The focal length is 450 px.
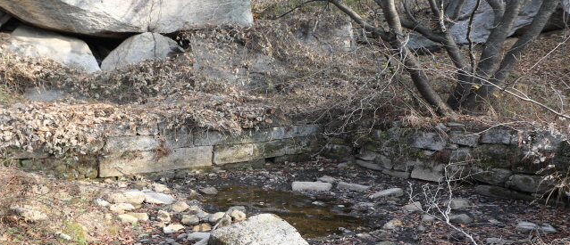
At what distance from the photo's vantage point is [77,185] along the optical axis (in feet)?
15.9

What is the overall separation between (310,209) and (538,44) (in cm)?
819

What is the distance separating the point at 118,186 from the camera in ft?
17.5

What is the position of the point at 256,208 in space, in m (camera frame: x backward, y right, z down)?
(-5.02, -0.32, 0.98)

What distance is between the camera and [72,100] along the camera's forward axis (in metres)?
7.26

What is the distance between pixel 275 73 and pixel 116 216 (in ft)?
17.5

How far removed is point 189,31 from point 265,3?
9.14 feet

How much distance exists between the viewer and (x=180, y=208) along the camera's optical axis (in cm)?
467

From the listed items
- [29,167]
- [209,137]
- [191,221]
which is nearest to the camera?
[191,221]

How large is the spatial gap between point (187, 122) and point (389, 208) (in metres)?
2.97

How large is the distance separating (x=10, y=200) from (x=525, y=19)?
10681 millimetres

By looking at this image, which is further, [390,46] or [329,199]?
[390,46]

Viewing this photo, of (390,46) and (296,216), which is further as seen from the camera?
(390,46)

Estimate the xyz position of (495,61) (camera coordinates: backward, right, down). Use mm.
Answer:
(-6575, 3024, -861)

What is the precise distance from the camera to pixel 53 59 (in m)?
8.09

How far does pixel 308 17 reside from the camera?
10.2m

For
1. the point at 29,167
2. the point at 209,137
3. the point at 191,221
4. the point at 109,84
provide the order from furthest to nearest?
the point at 109,84 → the point at 209,137 → the point at 29,167 → the point at 191,221

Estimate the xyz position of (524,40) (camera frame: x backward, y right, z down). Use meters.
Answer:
(-6.33, 3.31, -1.12)

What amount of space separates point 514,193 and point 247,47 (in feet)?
18.8

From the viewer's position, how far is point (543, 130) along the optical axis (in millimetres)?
5153

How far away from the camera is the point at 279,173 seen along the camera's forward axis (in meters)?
6.58

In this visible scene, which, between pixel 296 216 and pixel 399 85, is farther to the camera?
pixel 399 85

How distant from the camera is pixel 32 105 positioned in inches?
237
